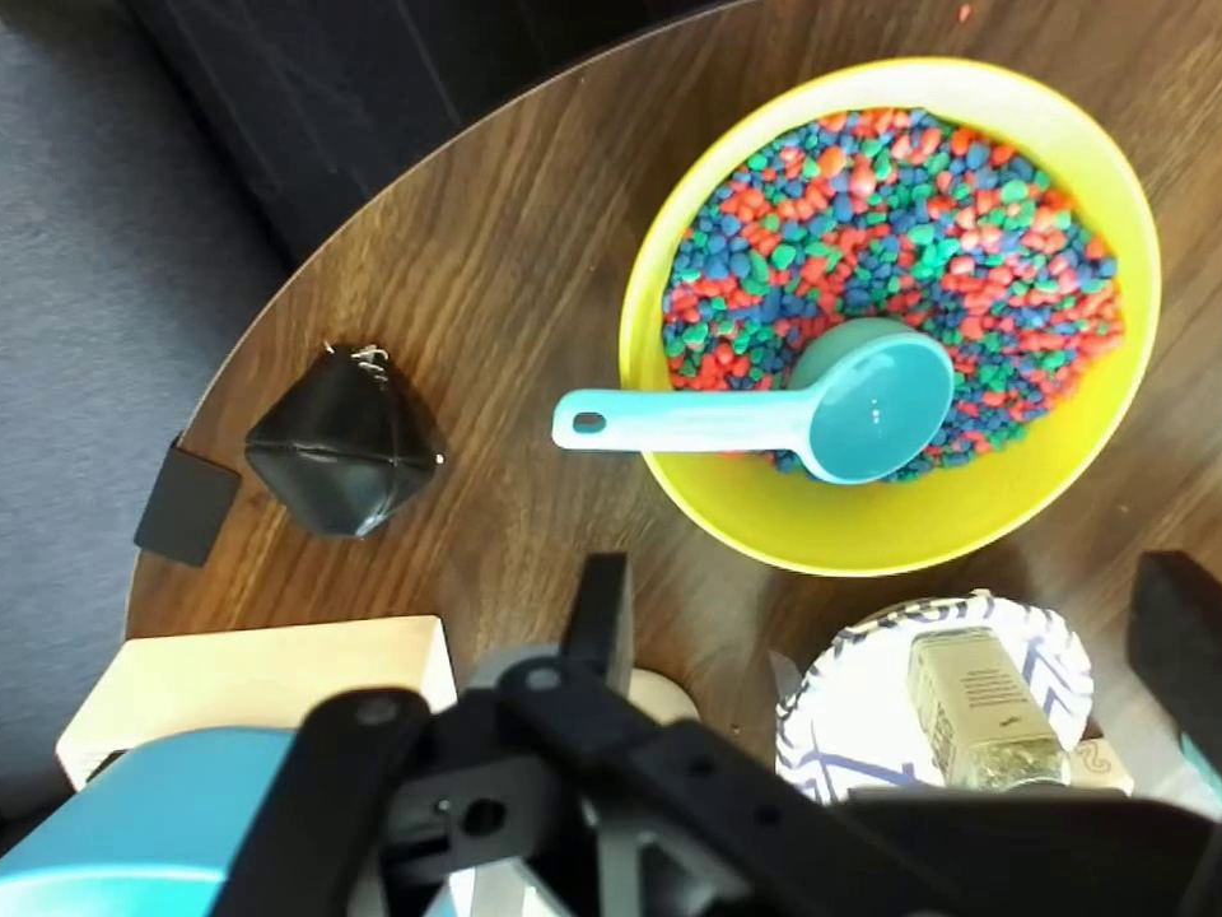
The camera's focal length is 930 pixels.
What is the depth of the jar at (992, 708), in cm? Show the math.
Physical size ≈ 4.8 cm
Edges: (928, 741), (1029, 691)
Apparent size = √((1029 - 928)² + (741 - 691)²) = 113 px
Depth = focal length · physical size / apparent size = 930 · 4.8 / 113 = 39.5 cm
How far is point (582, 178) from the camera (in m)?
0.33
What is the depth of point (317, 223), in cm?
137.2
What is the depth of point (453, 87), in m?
1.30
